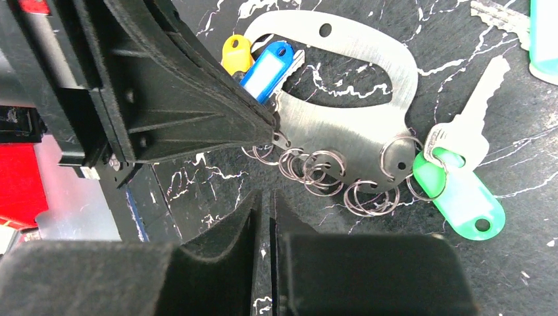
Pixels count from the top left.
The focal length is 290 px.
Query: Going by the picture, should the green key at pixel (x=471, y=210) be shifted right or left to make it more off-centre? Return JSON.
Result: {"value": "right"}
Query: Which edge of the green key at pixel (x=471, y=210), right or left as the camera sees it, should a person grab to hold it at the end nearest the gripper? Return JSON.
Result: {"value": "left"}
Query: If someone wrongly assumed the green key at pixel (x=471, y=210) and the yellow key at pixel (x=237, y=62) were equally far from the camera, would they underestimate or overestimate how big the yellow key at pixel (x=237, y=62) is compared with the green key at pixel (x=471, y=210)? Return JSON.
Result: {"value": "underestimate"}
